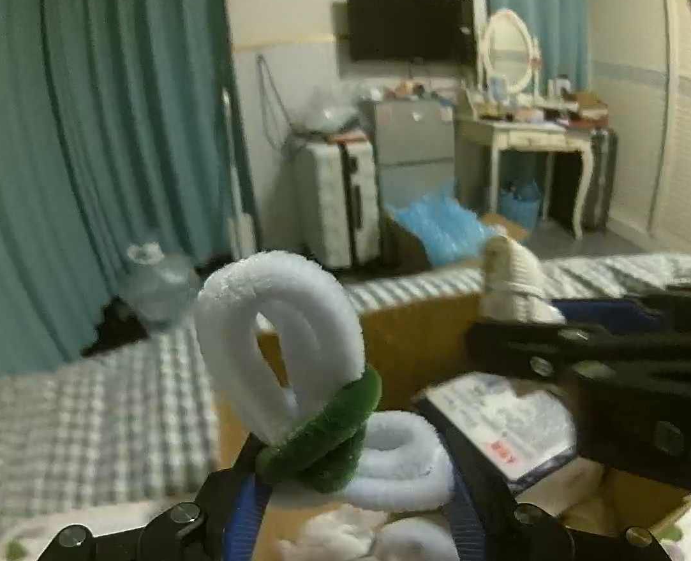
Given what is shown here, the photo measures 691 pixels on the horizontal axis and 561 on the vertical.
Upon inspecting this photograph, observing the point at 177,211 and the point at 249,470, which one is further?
the point at 177,211

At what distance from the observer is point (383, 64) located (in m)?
1.762

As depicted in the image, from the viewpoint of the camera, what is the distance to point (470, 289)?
1.391 ft

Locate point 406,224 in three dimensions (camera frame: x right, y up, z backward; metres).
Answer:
(0.232, 0.219, -1.502)

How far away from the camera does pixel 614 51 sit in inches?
69.02

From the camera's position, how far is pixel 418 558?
15.2cm

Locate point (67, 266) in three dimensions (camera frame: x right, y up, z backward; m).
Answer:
(-1.225, 0.108, -1.429)

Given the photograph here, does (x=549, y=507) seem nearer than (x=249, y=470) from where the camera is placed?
No

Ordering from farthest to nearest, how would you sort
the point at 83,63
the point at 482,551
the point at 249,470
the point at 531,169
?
the point at 531,169 > the point at 83,63 > the point at 249,470 > the point at 482,551

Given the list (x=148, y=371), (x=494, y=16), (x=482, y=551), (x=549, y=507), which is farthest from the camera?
(x=494, y=16)

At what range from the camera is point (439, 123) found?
1.633 m

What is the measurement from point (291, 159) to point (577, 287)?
1630 millimetres

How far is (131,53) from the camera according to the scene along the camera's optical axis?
4.775ft

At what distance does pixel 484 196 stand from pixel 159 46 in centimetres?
177.7

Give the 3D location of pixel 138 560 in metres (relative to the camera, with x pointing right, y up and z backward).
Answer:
(-0.040, -0.051, -0.052)

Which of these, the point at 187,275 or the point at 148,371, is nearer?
the point at 148,371

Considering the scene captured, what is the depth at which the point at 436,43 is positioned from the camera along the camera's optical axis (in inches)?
68.25

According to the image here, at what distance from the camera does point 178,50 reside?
1.546 meters

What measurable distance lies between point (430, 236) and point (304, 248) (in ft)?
2.821

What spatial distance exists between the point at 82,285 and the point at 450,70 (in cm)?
212.1

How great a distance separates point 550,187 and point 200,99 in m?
2.066

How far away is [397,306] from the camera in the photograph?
236 mm

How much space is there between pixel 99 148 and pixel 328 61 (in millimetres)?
1182
